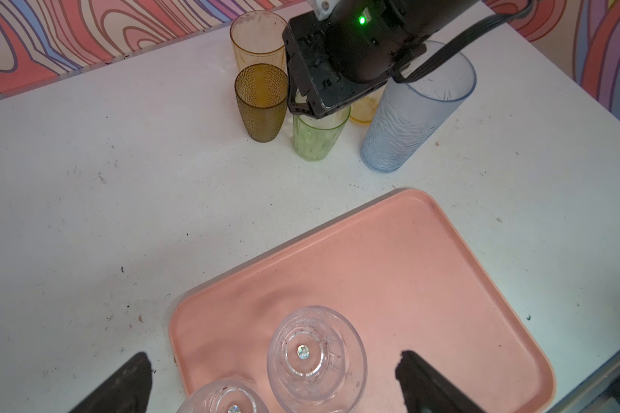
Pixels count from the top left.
the short brown-amber dimpled tumbler near (261,82) left or right of hand:
Left
the salmon-pink tray near (390,266) left or right of hand:
Right
TCP to the short brown-amber dimpled tumbler near (261,82) along tool axis:
34.9 centimetres
the short brown-amber dimpled tumbler near (261,82) vert. offset from the gripper's centerline, wrist cam:
9.2 centimetres up
